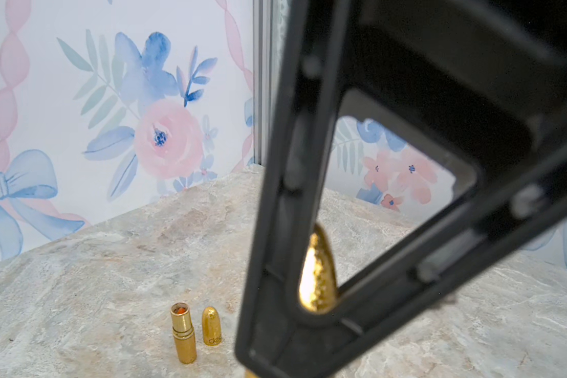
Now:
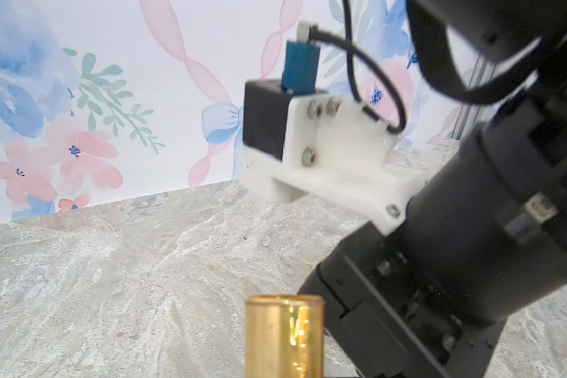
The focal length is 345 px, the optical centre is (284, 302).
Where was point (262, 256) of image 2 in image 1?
[35, 357]
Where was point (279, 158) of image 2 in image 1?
moved
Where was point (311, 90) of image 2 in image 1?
moved
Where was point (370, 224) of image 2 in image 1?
moved
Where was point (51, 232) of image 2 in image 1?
out of view
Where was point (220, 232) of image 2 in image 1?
out of view
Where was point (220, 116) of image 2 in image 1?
out of view
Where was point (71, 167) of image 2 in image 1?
out of view
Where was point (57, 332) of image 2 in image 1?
out of view
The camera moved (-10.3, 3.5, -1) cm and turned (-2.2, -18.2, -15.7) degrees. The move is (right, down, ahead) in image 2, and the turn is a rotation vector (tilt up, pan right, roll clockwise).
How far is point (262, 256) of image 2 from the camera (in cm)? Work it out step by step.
Match in image 1: (35, 357)
Lens distortion: small
Corrected for the turn = (35, 357) rotated by (2.2, 18.2, 15.7) degrees = (171, 291)
Shift in x = 171 − 262 = -91 px
Pixels from centre = 171 − 284 = -113 px
Depth = (focal length × move right − pixels from centre × move ahead) / shift = (345 × (-10.3) − (-113) × (-1)) / (-91) = (-3553.5 − 113) / (-91) = -3666.5 / (-91) = 40.3 cm
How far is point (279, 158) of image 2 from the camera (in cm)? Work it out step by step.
Match in image 1: it moved, so can't triangulate
Estimated depth ≈ 15.2 cm
